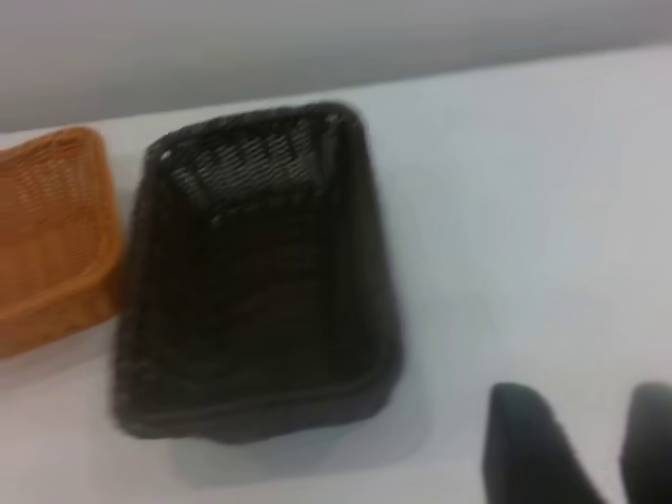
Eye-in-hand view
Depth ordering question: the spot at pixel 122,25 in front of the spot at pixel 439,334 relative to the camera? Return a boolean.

false

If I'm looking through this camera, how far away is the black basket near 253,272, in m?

0.565 metres

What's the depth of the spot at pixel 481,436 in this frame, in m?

0.459 metres

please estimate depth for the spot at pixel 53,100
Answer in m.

0.783 metres

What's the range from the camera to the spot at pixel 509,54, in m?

0.742 metres

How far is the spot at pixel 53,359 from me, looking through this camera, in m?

0.553 metres

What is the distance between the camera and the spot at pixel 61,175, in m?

0.611 metres

